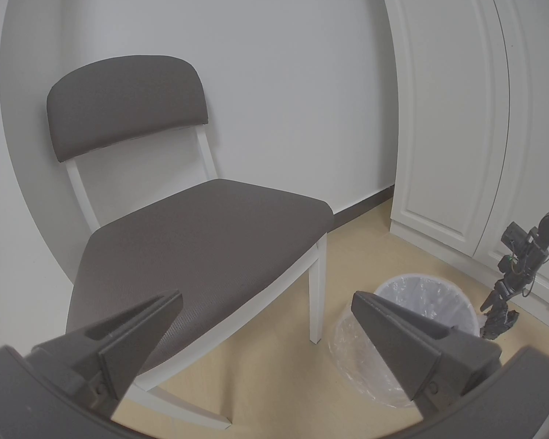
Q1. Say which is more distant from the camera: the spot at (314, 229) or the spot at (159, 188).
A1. The spot at (159, 188)

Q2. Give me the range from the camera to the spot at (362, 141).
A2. 0.834m

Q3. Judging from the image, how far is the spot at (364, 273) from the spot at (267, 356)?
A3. 0.460m

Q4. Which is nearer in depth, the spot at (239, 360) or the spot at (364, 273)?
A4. The spot at (239, 360)

